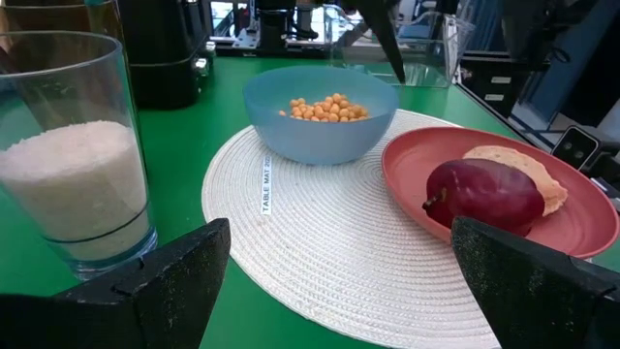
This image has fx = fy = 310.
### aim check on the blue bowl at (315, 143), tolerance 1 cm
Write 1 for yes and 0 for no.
0

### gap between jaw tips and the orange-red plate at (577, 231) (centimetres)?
That's about 26.8 cm.

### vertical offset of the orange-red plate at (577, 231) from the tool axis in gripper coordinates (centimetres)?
Move 7.8 cm down.

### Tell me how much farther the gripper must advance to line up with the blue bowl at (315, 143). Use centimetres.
Approx. 20.3 cm.

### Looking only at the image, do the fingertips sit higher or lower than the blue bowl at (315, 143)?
The fingertips are lower in the image.

